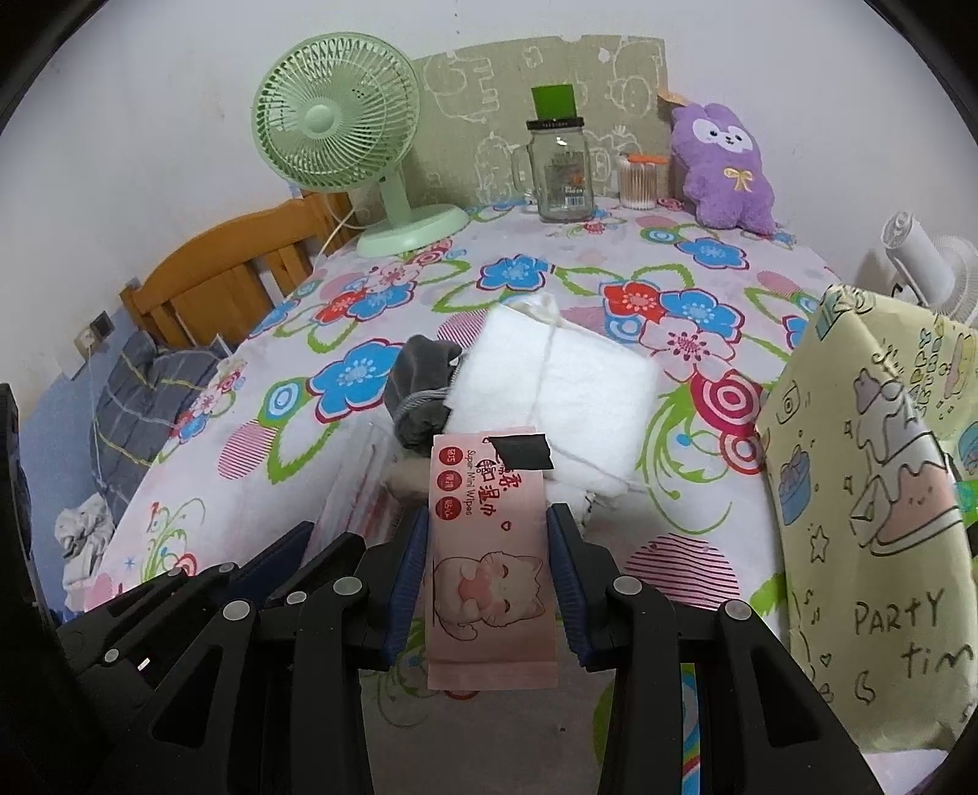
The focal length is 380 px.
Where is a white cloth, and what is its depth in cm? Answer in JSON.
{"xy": [535, 368], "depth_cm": 15.5}
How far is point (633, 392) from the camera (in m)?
0.153
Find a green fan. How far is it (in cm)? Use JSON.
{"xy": [334, 122], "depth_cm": 28.8}
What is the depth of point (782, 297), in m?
0.249
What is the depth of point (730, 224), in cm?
35.6
